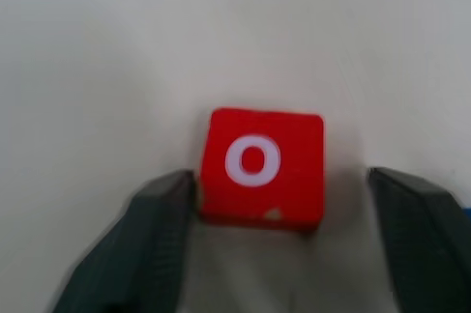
Input: Would you mind estimating how wide the red block located at (x=263, y=161) is?
Output: Approx. 0.031 meters.
Input: camera to the red block located at (x=263, y=161) distance pls
Output: Approx. 0.097 meters.
